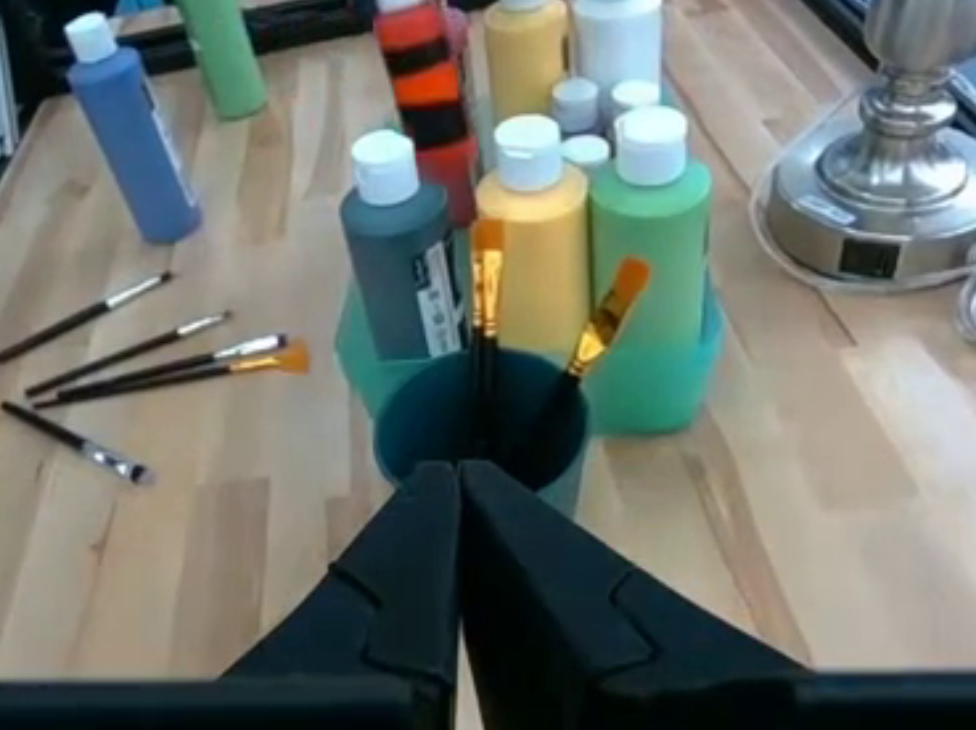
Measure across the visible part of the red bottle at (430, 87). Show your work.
True span ~ 3.0 cm
Opposite edges: (394, 98), (458, 79)
Span in the image = sqrt((458 - 394)**2 + (98 - 79)**2) = 67 px
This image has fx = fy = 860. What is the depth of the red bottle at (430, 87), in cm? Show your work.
Depth = focal length * true span / span in the image = 860 * 3.0 / 67 = 38.5 cm
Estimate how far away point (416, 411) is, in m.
0.35
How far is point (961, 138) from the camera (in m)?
0.49
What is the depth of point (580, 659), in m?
0.06
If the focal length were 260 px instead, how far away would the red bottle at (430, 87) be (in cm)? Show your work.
Depth = focal length * true span / span in the image = 260 * 3.0 / 67 = 11.6 cm
